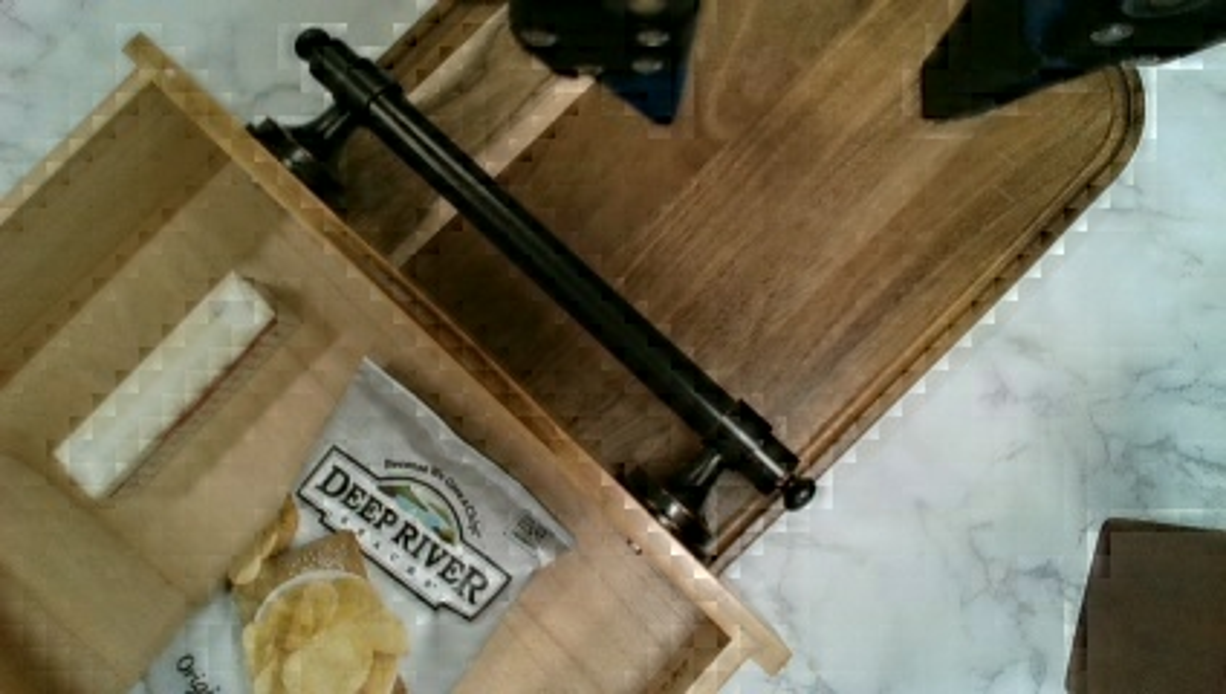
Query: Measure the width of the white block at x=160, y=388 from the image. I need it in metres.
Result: roughly 0.030 metres
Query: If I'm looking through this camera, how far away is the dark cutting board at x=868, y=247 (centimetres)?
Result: roughly 44.6 centimetres
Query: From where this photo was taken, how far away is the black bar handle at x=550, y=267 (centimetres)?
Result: roughly 38.1 centimetres
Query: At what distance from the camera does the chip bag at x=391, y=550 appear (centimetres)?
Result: roughly 39.0 centimetres
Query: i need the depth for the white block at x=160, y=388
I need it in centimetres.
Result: roughly 40.0 centimetres
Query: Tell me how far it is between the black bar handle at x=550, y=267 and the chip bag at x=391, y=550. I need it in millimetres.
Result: roughly 142 millimetres
